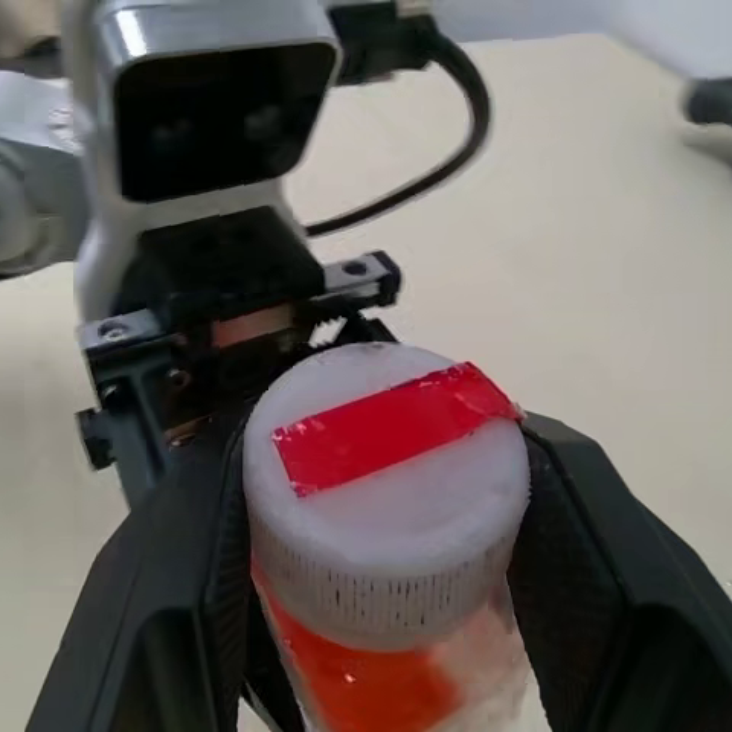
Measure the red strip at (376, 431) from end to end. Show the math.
Actual size ~ 3.1 cm
Edges: (285, 465), (497, 388)
Size in the image = sqrt((497 - 285)**2 + (465 - 388)**2) = 226 px
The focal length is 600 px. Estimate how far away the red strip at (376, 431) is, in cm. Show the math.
Distance from the camera = focal length * actual size / size in the image = 600 * 3.1 / 226 = 8.2 cm
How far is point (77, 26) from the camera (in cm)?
11.3
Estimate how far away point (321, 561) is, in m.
0.069
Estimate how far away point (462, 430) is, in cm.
7.8
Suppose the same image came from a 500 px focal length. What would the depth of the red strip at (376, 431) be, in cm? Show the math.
Distance from the camera = focal length * actual size / size in the image = 500 * 3.1 / 226 = 6.9 cm
